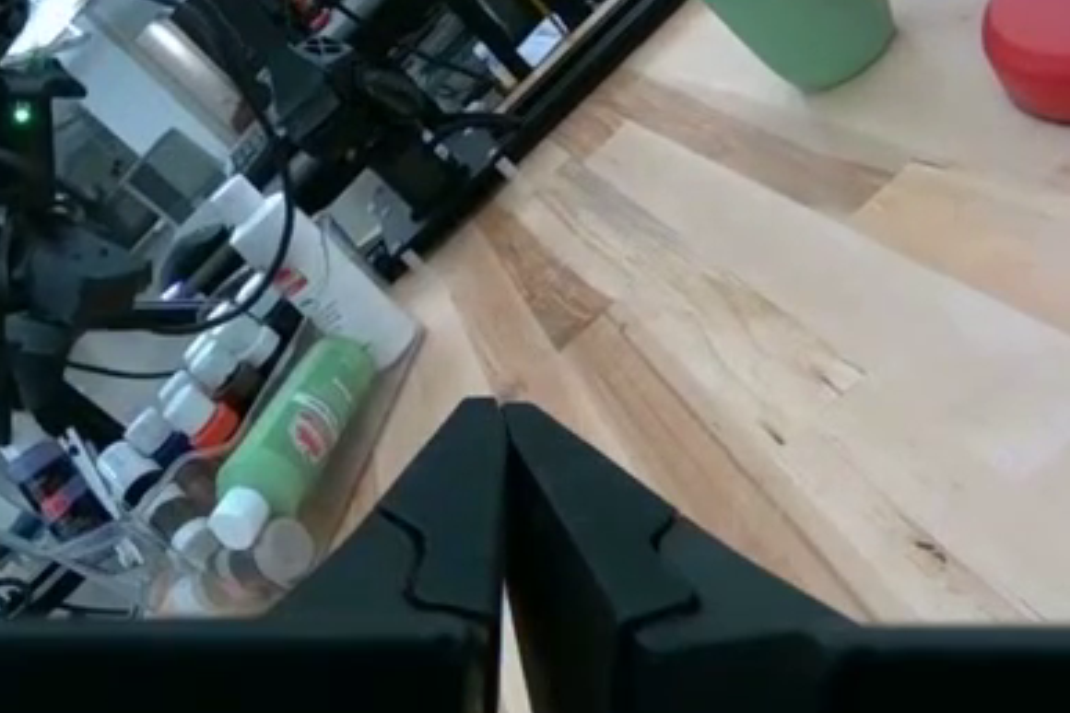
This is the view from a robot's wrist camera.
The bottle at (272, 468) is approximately 1.9 inches in width.
